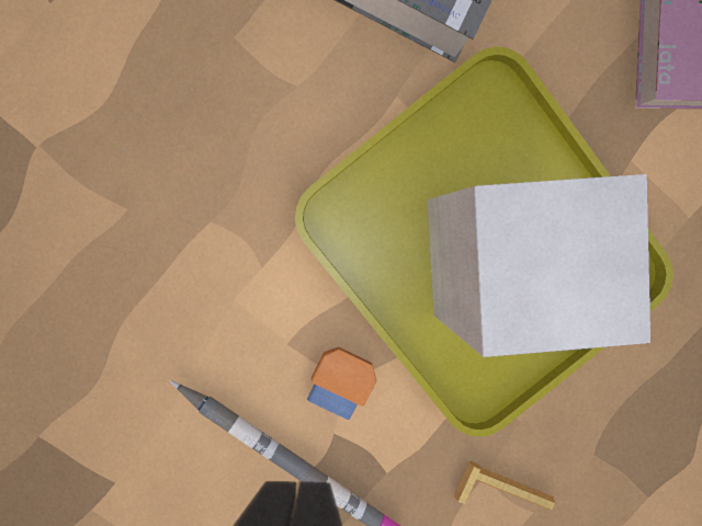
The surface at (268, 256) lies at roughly 24.1 centimetres from the camera.
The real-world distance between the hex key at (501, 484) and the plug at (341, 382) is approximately 10.2 centimetres.
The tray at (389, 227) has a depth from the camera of 24.0 centimetres.
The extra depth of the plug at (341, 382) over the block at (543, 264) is 7.5 centimetres.
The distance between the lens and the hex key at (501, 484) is 24.9 centimetres.
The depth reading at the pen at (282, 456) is 24.0 centimetres.
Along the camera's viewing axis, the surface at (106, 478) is 24.6 centimetres out.
